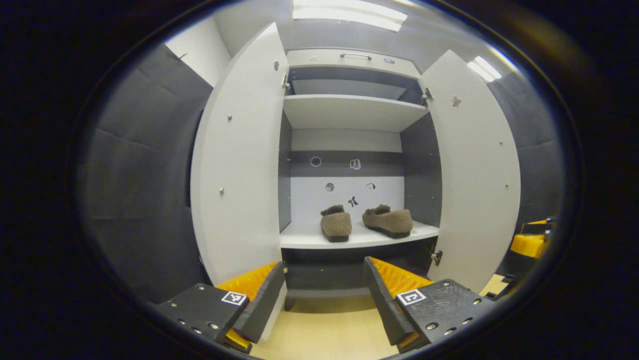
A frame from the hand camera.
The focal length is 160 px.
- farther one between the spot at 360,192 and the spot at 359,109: The spot at 360,192.
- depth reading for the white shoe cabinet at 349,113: 53.9 cm.
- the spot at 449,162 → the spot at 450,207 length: 14.2 cm.
